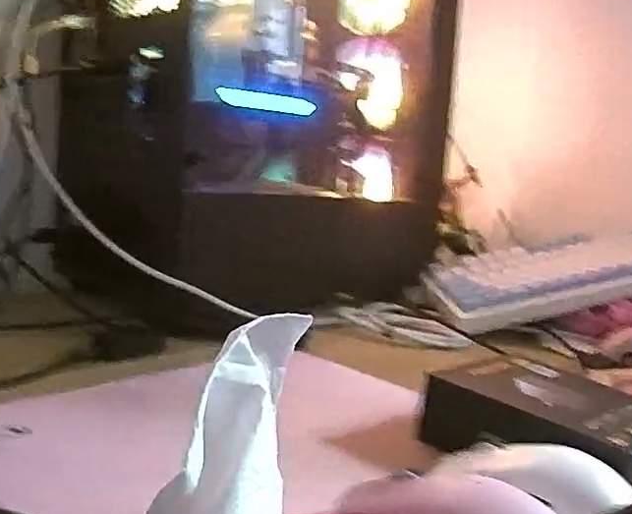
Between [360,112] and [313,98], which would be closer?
[313,98]

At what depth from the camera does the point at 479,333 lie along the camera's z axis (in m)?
0.655

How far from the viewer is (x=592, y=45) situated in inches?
35.81

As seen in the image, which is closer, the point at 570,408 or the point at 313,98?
the point at 570,408

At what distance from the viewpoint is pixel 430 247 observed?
780 millimetres

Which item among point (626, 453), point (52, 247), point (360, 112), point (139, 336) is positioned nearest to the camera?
point (626, 453)

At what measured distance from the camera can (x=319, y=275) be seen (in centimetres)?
66.0

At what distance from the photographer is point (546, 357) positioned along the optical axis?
0.606m

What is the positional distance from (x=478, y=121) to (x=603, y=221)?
227mm

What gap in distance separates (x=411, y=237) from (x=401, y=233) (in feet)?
0.053

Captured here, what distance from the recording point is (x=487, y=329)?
0.658 meters

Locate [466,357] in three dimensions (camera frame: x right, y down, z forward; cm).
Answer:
(12.3, 7.8, 58.8)

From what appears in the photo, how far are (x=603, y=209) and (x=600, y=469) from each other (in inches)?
26.61

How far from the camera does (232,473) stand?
0.436ft

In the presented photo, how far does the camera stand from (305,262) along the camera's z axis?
2.113 ft

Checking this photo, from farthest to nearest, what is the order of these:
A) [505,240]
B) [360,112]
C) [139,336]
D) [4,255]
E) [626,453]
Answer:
[505,240]
[360,112]
[4,255]
[139,336]
[626,453]

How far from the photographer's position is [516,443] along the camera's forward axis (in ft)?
1.038

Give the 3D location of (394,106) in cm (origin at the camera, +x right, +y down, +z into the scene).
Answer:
(8.7, -16.5, 78.8)

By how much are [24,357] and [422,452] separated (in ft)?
0.868

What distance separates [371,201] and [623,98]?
0.426 m

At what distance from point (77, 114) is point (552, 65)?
0.633 meters

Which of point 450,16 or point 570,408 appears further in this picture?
point 450,16

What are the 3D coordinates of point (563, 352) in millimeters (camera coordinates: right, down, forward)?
(220, 75, 622)
